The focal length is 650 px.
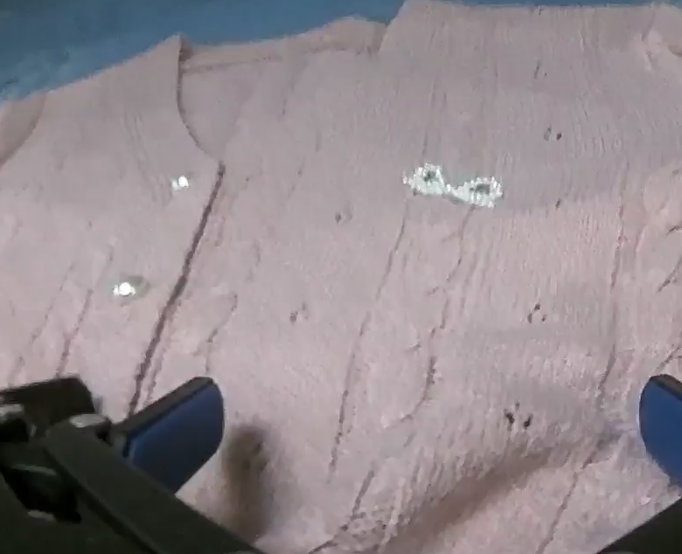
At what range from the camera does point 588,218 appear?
18.9 centimetres

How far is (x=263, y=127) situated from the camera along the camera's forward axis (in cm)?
29.5

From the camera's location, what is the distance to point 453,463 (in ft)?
0.416

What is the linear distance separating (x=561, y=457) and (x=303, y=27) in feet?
1.149

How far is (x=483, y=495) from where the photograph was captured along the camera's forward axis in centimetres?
13.2

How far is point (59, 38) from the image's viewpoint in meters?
0.574

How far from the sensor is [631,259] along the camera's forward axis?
171 mm

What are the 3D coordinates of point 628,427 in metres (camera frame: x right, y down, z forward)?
(0.065, 0.036, 0.137)

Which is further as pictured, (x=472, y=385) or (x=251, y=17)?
(x=251, y=17)

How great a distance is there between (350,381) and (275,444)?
0.085 ft

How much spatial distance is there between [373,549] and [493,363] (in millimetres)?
61

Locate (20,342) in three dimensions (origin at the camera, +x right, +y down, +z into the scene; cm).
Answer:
(-12.1, 2.6, 22.3)

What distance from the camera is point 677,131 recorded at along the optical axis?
208 mm

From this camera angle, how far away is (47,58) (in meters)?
0.529

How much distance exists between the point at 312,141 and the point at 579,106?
111mm

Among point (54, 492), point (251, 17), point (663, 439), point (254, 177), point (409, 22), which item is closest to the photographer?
point (54, 492)

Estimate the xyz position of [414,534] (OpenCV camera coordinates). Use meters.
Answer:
(0.014, 0.053, 0.125)

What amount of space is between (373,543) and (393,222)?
0.119m

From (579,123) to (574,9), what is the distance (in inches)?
4.03

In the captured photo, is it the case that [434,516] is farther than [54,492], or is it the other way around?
[434,516]

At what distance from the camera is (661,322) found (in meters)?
0.153

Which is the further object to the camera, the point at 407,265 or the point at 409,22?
the point at 409,22

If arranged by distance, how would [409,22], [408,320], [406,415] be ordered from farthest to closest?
[409,22]
[408,320]
[406,415]
